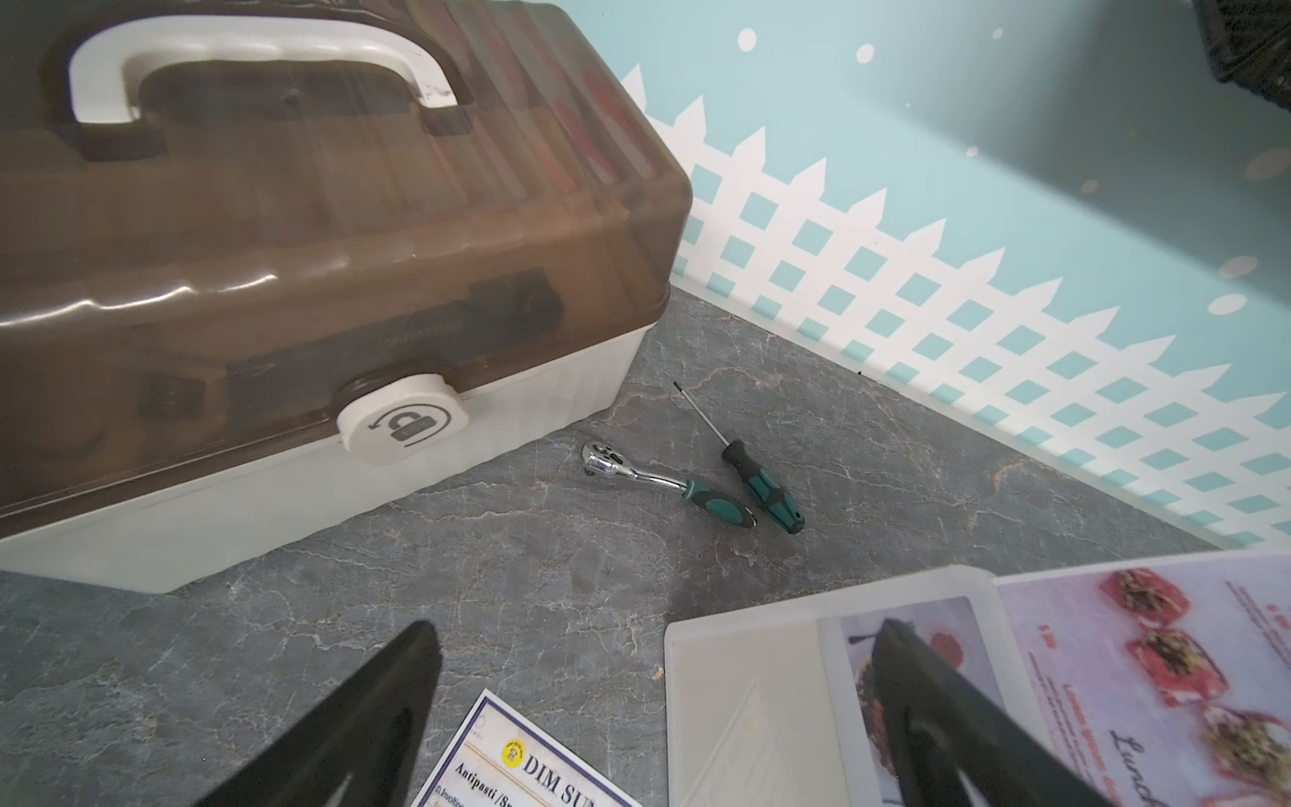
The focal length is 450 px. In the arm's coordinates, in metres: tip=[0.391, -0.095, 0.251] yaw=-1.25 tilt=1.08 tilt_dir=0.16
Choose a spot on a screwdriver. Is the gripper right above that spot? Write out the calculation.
Screwdriver: pixel (773, 497)
Spot straight below the gripper: (541, 688)
Gap right in the image ≈ 0.170 m
Gap up in the image ≈ 0.129 m
Image right, in the arm's axes = (cos(yaw), sin(yaw)) = (cos(-1.25), sin(-1.25)) = (0.315, -0.949)
Image up, in the arm's axes = (-sin(yaw), cos(yaw)) = (0.949, 0.315)
Move = gap right × image right + gap up × image up = 0.170 × (0.315, -0.949) + 0.129 × (0.949, 0.315) = (0.176, -0.121) m
Goal = tip + move = (0.391, -0.095) + (0.176, -0.121) = (0.567, -0.216) m
Distance to move = √(0.176² + (-0.121)²) = 0.214 m
Lined up (within 0.02 m)? 0.214 ≥ 0.02, so no
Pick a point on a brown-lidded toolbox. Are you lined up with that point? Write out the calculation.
Brown-lidded toolbox: pixel (343, 216)
Spot straight below the gripper: (541, 688)
Gap right in the image ≈ -0.104 m
Gap up in the image ≈ 0.123 m
Image right, in the arm's axes = (cos(yaw), sin(yaw)) = (cos(-1.25), sin(-1.25)) = (0.315, -0.949)
Image up, in the arm's axes = (-sin(yaw), cos(yaw)) = (0.949, 0.315)
Move = gap right × image right + gap up × image up = -0.104 × (0.315, -0.949) + 0.123 × (0.949, 0.315) = (0.084, 0.137) m
Goal = tip + move = (0.391, -0.095) + (0.084, 0.137) = (0.475, 0.042) m
Distance to move = √(0.084² + 0.137²) = 0.161 m
Lined up (within 0.02 m)? 0.161 ≥ 0.02, so no
